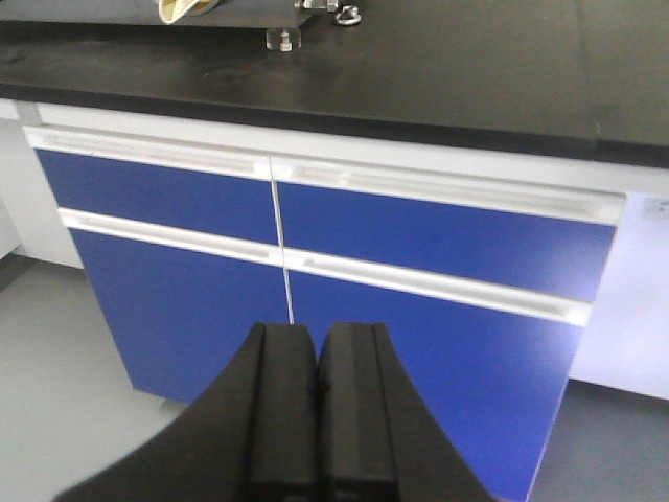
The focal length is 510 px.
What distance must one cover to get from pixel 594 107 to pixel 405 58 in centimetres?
23.8

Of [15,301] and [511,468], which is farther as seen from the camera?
[15,301]

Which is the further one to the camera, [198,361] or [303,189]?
[198,361]

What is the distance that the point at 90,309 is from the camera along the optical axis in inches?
61.06

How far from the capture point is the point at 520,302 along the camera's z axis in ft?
2.122

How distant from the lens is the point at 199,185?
2.356 ft

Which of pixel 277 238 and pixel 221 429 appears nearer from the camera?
pixel 221 429

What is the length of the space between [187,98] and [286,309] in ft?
1.140

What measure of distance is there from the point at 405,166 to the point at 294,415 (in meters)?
0.512

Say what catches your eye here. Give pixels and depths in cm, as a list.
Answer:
- floor [63, 355]: 141.6 cm

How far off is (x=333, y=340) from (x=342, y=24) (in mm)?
734

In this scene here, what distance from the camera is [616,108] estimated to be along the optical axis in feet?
1.710

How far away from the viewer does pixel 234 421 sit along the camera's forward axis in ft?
0.263

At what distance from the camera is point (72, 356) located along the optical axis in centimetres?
140.8

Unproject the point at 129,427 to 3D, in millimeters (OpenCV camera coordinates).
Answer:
(-454, 468, 1220)

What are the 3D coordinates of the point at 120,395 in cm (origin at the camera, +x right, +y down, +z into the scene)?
(-50.1, 41.8, 129.0)

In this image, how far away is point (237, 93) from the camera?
0.618 metres

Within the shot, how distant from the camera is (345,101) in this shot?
0.578 meters
